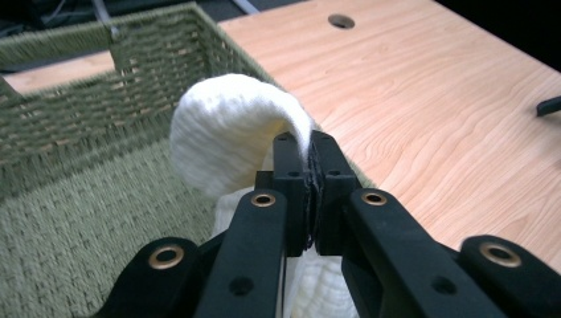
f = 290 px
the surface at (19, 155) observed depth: 27.2 cm.
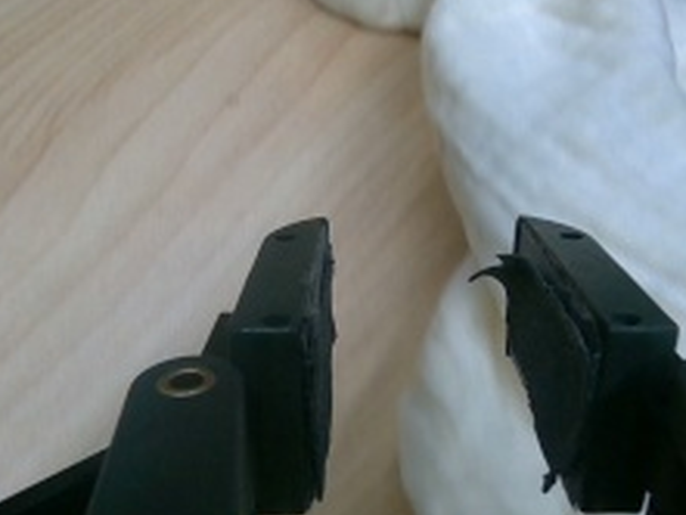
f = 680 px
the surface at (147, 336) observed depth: 15.5 cm.
